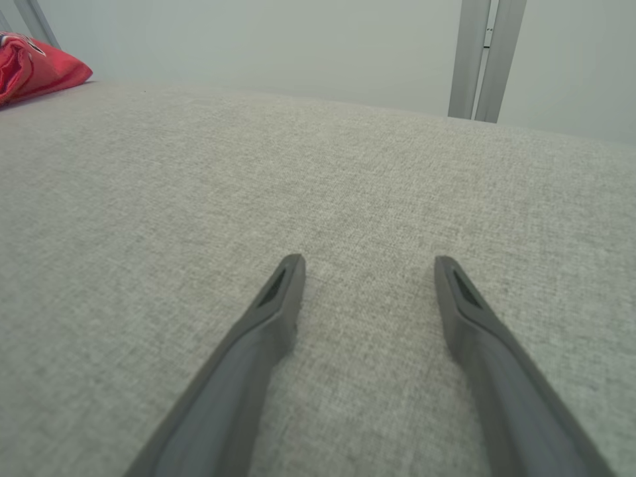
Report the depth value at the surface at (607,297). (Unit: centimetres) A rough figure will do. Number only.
9
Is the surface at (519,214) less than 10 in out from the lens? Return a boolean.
True
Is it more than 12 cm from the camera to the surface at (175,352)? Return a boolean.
False
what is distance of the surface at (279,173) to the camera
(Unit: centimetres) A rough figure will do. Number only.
16
